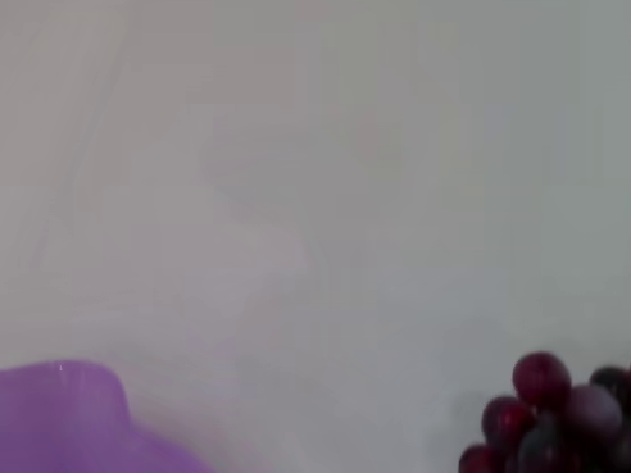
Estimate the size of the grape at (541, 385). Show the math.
Actual size ≈ 1.8 cm
Endpoints: (541, 353), (541, 408)
Apparent size = 408 − 353 = 55 px
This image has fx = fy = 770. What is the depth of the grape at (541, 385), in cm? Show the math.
Depth = focal length × actual size ÷ apparent size = 770 × 1.8 ÷ 55 = 25.2 cm
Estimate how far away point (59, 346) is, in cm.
38.3
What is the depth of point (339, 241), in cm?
37.6
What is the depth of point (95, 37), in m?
0.54
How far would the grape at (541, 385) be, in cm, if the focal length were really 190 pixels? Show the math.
Depth = focal length × actual size ÷ apparent size = 190 × 1.8 ÷ 55 = 6.2 cm
